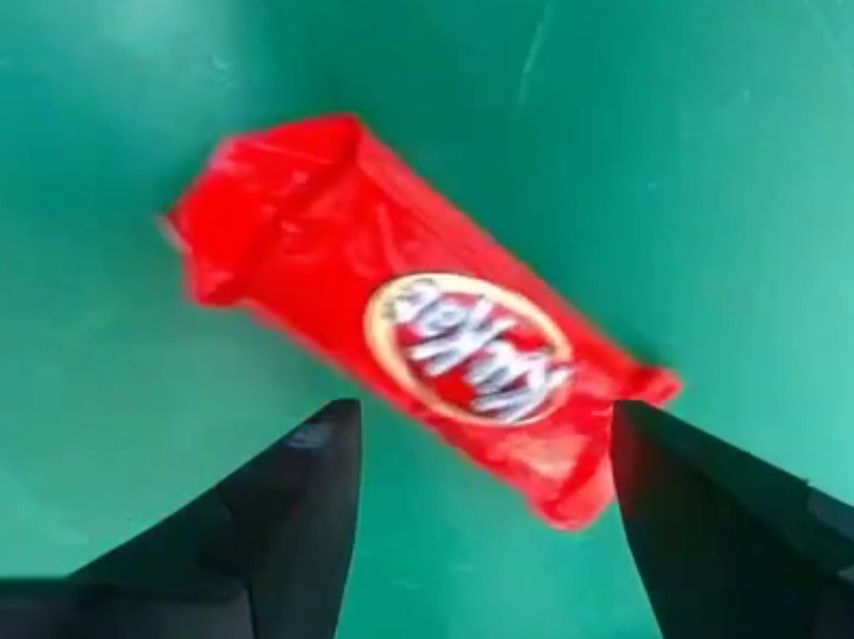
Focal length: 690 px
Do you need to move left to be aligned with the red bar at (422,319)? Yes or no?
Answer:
yes
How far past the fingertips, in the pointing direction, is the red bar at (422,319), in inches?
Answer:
roughly 0.6 in
